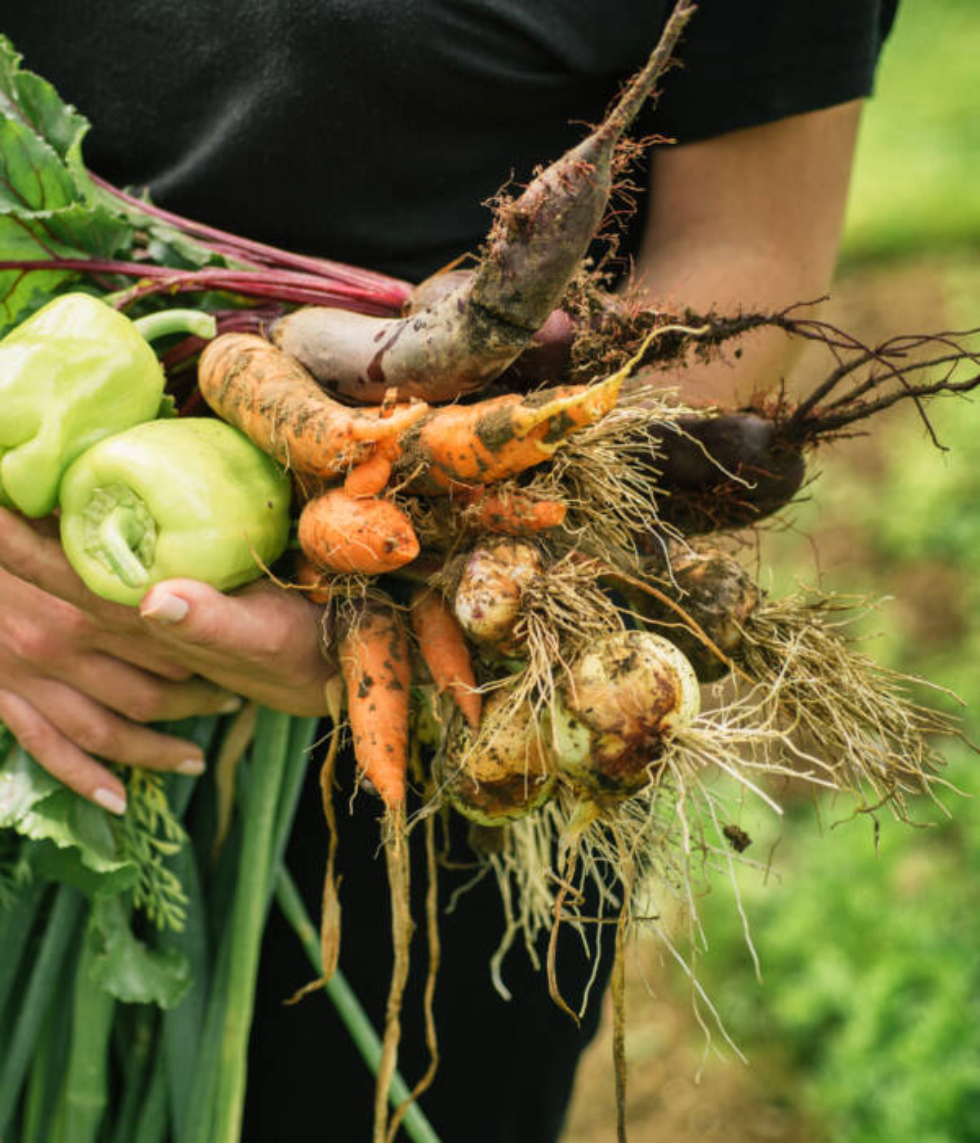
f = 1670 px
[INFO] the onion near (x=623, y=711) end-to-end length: 5.3 cm
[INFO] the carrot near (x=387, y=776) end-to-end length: 18.2 cm
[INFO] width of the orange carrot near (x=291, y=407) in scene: 3.0 cm
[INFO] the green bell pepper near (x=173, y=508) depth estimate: 53.3 cm
